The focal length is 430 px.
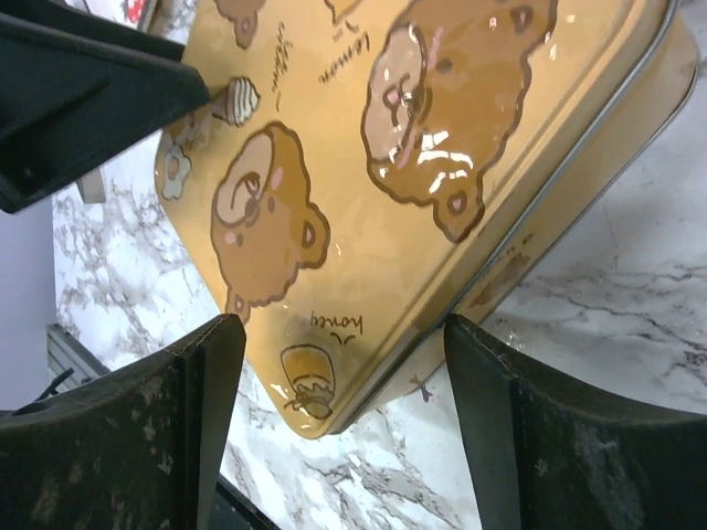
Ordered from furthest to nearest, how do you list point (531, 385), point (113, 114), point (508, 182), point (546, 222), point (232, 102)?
point (232, 102) → point (113, 114) → point (546, 222) → point (508, 182) → point (531, 385)

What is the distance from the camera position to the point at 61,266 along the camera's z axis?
2.000 ft

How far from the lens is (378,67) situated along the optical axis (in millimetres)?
124

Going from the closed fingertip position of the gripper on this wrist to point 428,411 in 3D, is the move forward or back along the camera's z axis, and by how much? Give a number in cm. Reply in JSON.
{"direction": "forward", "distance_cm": 5.3}

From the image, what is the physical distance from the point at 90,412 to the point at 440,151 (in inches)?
3.71

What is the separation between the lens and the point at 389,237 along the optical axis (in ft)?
0.42

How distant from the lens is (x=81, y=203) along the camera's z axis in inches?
20.83

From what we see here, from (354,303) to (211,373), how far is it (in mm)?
48

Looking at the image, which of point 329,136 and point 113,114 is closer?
point 329,136

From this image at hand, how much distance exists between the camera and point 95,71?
15.6 cm

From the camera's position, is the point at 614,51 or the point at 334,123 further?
the point at 334,123

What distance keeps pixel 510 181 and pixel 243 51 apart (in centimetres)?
13.3

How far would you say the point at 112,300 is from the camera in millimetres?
479

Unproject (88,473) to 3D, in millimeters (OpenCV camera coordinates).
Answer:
(-41, 31, 65)

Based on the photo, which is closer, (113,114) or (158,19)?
(113,114)

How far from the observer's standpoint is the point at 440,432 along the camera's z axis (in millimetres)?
198

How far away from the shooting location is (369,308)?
135 mm

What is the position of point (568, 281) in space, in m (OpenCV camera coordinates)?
(0.076, 0.005, 0.156)

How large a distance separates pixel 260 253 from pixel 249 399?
16.7 centimetres

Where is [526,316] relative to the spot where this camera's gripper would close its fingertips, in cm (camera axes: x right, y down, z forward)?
(7.1, -0.1, 1.8)

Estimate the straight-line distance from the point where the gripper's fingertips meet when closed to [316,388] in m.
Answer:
0.03

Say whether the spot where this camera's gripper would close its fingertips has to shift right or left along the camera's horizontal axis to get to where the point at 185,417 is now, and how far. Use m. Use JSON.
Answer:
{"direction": "left", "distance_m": 0.034}

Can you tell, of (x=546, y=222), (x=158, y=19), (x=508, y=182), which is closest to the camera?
(x=508, y=182)

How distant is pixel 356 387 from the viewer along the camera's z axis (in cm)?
14.3

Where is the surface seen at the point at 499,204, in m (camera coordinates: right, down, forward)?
(0.035, -0.015, 0.105)

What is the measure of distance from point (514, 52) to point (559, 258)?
83 millimetres

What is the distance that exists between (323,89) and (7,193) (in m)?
0.12
